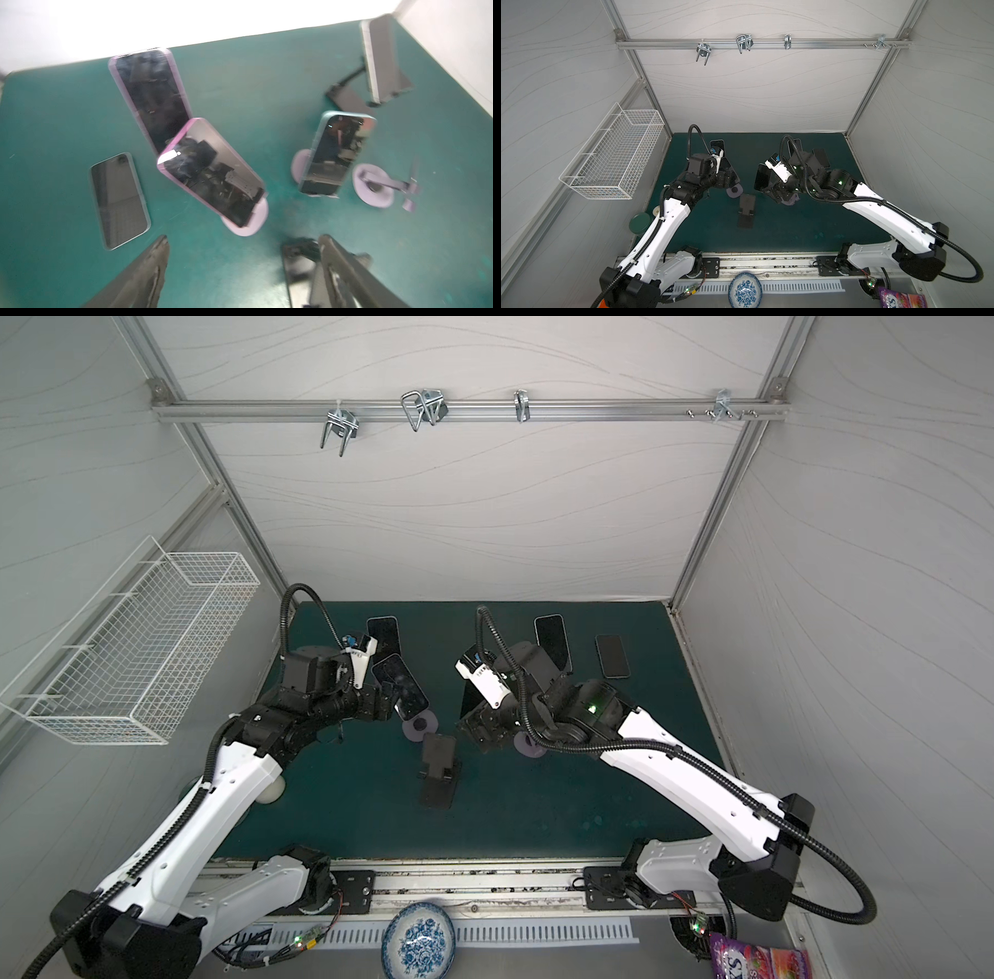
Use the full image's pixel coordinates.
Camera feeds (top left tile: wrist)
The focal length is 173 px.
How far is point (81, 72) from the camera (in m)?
0.413
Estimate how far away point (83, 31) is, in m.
0.386
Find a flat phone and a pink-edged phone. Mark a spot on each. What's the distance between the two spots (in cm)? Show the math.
Flat phone: pixel (119, 199), depth: about 30.6 cm
Pink-edged phone: pixel (210, 173), depth: about 21.2 cm
Difference in the image plane: about 18.9 cm
Depth difference = 30.6 - 21.2 = 9.4 cm
Distance = sqrt(difference in the image plane^2 + depth difference^2) = sqrt(18.9^2 + 9.4^2) = 21.1 cm
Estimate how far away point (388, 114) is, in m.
0.435
